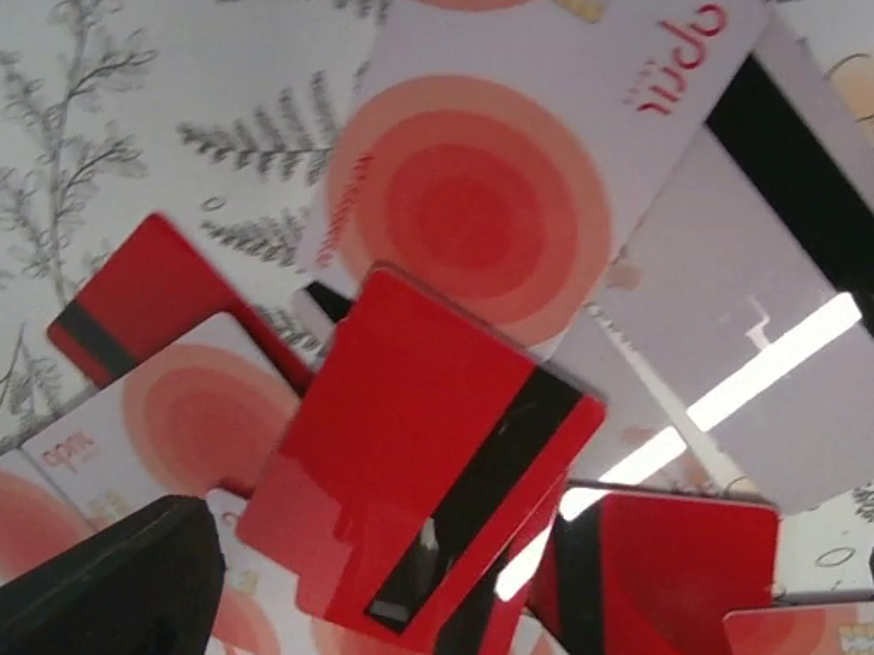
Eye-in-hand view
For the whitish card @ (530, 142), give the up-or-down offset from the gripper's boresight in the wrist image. Estimate: 1.4 inches up.
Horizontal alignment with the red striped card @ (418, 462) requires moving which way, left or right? My answer: left.
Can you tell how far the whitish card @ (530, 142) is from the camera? It's 5.0 inches away.
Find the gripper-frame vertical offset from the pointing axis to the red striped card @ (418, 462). Shift 1.4 inches down.
